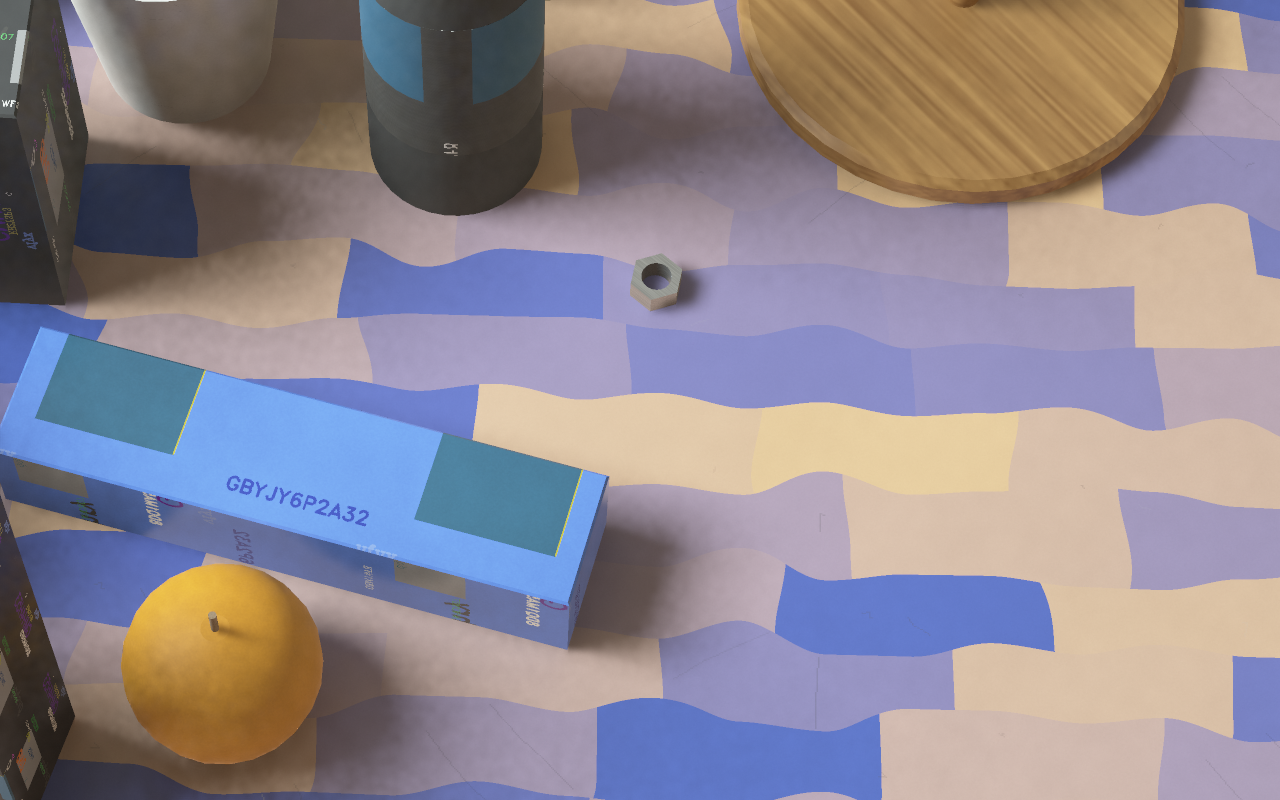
Prompt: depth from camera for the nut near (x=659, y=269)
A rough figure will do.
Response: approx. 1.08 m

Prompt: Tell me the distance from the viewpoint to the box near (x=303, y=487). A rough figure will do.
Response: approx. 1.00 m

Prompt: Give me the depth of the spot at pixel (x=397, y=124). A rough figure will do.
Response: approx. 1.05 m

Prompt: Where along the depth axis is the spot at pixel (x=130, y=179), counting from the camera? A rough figure will do.
Response: approx. 1.09 m

